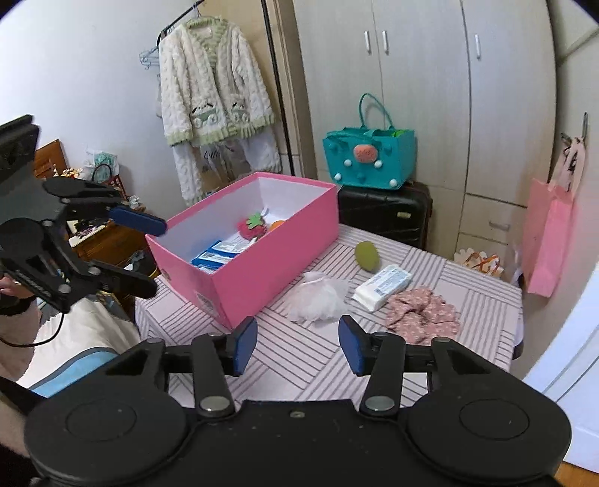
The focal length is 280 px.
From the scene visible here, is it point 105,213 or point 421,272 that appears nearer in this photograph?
point 105,213

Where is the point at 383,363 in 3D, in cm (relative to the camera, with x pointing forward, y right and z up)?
(7.8, 2.7, -3.1)

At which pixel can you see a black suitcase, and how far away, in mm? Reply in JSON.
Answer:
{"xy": [385, 213], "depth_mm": 984}

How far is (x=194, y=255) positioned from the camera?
0.523 m

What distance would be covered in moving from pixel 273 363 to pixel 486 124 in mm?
1042

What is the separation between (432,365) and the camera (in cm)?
7.7

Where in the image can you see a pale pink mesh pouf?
(318, 296)

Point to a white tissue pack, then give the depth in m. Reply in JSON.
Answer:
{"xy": [382, 286], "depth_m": 0.390}

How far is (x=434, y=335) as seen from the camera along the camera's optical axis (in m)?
0.307

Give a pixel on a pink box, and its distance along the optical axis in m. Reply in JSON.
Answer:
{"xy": [276, 262], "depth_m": 0.408}

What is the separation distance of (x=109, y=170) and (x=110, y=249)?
0.487 metres

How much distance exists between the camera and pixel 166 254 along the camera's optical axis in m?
0.373

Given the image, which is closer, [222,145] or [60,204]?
[60,204]

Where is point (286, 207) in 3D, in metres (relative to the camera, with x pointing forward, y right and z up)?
(0.586, -0.021, 0.113)

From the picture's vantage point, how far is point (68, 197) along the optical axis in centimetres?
18.0

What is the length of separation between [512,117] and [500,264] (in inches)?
24.76

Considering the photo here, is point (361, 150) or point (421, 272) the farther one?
point (361, 150)

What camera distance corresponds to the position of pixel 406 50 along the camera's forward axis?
0.757m

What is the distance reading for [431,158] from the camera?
38.04 inches

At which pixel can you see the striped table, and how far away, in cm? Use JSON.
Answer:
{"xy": [483, 311], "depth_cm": 34.2}

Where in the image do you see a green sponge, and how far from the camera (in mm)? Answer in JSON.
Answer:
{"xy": [366, 254], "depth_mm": 444}

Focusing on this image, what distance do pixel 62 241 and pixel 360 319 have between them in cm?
35.3

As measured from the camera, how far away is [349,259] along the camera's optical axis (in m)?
0.483
